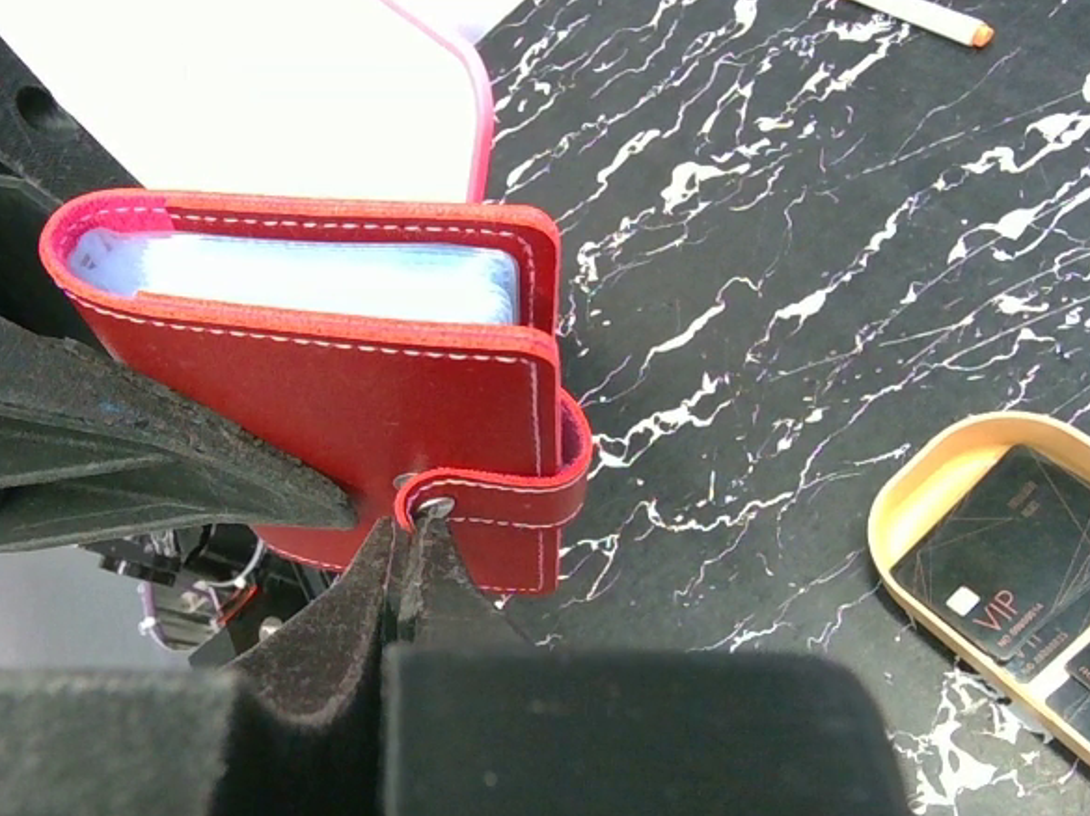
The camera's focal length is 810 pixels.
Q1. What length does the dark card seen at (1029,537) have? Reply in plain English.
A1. I'd say 85 millimetres.

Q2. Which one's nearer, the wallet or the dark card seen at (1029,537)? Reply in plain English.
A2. Going with the wallet.

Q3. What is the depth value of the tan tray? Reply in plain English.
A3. Estimated at 385 millimetres.

